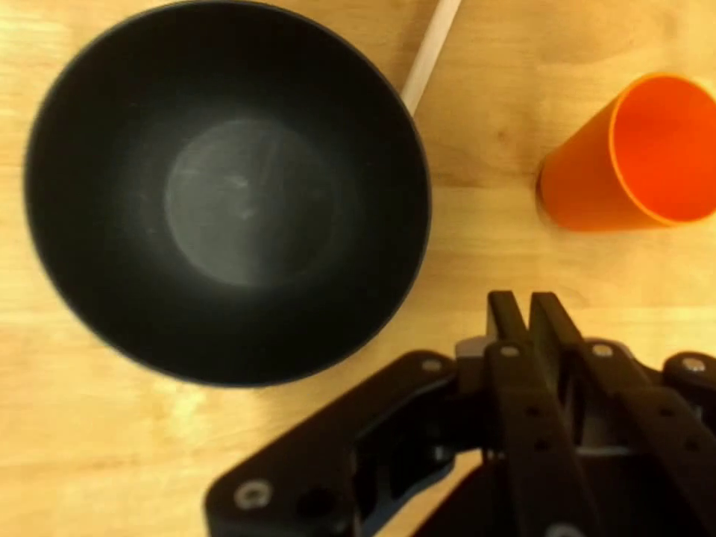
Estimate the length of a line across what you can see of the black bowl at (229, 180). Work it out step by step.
Physical size: about 17.1 cm
Edges: (25, 193), (429, 193)
Apparent size = 429 - 25 = 404 px
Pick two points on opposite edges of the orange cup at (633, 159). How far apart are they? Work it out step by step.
Physical size: about 6.8 cm
Edges: (595, 115), (688, 222)
Apparent size = sqrt((688 - 595)^2 + (222 - 115)^2) = 142 px
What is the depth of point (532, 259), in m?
0.349
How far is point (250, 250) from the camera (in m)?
0.307
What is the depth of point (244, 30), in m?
0.247
